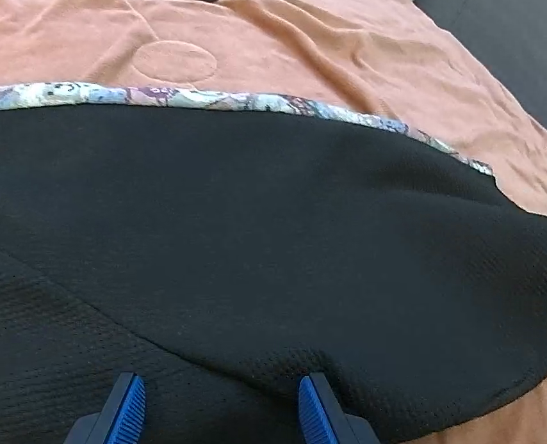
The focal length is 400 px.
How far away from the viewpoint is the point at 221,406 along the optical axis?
0.376 feet

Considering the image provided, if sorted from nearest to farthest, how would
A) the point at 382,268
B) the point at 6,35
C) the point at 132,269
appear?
the point at 132,269 < the point at 382,268 < the point at 6,35

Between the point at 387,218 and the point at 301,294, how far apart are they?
0.203 ft

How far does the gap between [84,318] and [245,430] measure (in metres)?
0.07

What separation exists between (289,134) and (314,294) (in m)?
0.09

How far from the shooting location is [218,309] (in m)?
0.13

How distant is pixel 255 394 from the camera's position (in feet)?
0.39

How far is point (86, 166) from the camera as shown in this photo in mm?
154

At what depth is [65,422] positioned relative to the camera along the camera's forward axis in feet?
0.31

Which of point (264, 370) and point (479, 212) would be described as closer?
point (264, 370)

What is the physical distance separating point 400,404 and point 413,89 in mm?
267

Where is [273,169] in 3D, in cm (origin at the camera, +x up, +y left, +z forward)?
(2.5, 0.0, 18.4)

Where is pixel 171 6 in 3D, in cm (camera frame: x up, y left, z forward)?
(17.4, 7.3, 27.0)

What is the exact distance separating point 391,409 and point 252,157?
126 mm

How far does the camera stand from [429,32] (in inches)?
17.66

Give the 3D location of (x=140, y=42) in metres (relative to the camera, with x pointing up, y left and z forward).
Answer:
(0.122, 0.083, 0.230)

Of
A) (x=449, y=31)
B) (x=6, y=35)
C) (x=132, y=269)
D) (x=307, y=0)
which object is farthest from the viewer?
(x=449, y=31)

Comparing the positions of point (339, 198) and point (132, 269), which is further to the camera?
point (339, 198)

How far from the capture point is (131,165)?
162mm

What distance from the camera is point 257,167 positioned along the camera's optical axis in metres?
0.18

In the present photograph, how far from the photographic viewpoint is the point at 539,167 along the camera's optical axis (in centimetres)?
34.2

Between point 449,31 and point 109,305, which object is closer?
point 109,305

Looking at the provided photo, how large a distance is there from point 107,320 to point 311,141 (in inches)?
5.32
